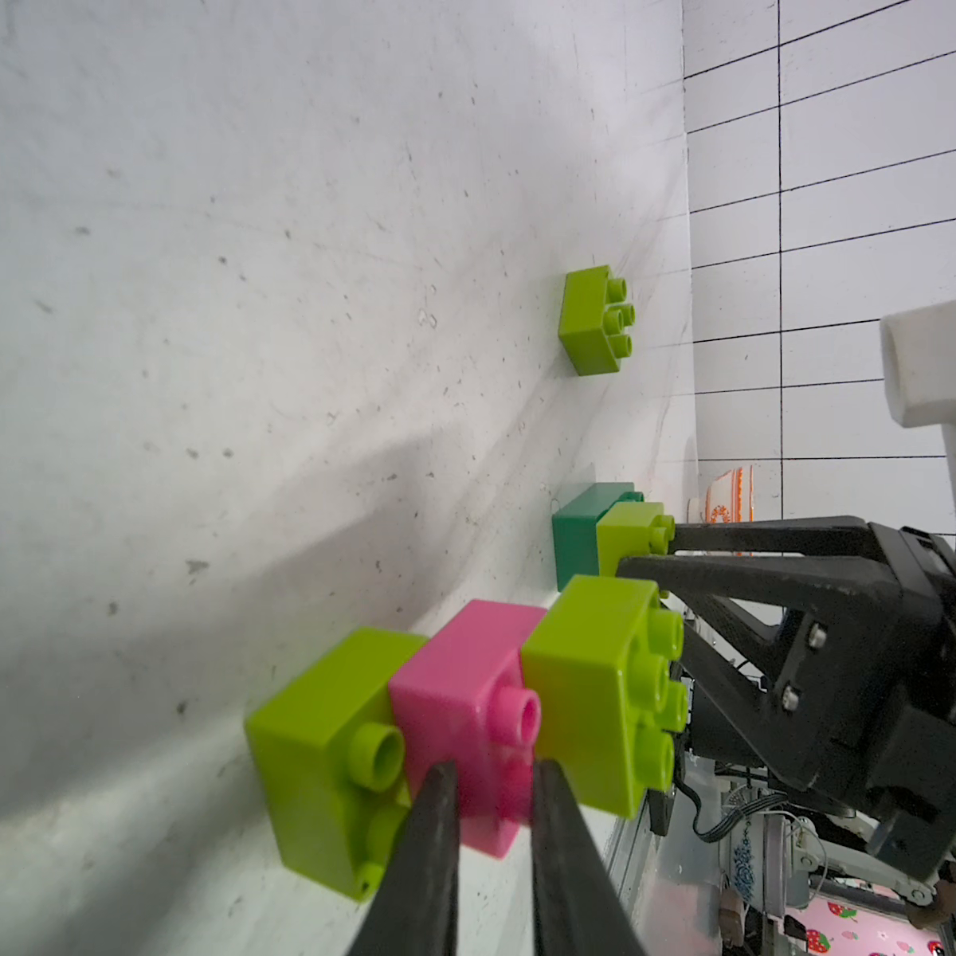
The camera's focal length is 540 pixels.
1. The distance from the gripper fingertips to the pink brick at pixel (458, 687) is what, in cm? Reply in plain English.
The Euclidean distance from the gripper fingertips to the pink brick at pixel (458, 687) is 1.8 centimetres.
